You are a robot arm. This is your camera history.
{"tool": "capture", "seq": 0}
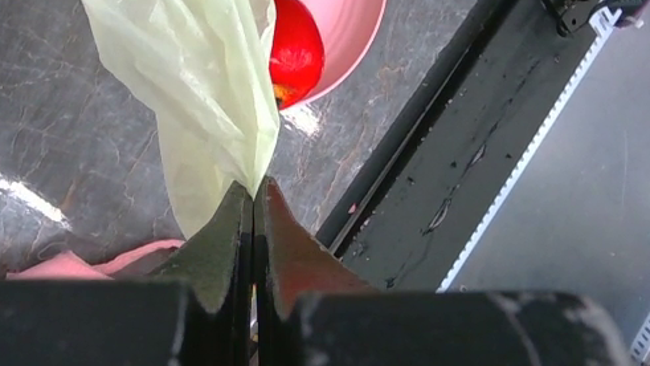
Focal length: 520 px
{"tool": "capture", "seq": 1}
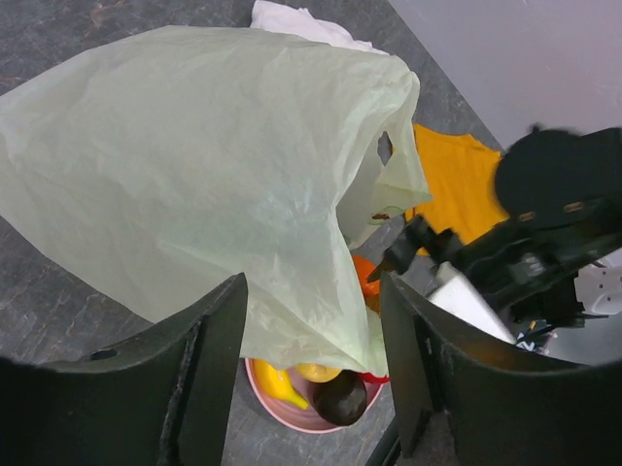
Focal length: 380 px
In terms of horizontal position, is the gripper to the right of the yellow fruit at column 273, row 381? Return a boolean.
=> True
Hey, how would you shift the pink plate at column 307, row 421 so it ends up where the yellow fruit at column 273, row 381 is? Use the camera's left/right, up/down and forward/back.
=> 37 millimetres left, 56 millimetres up, 20 millimetres back.
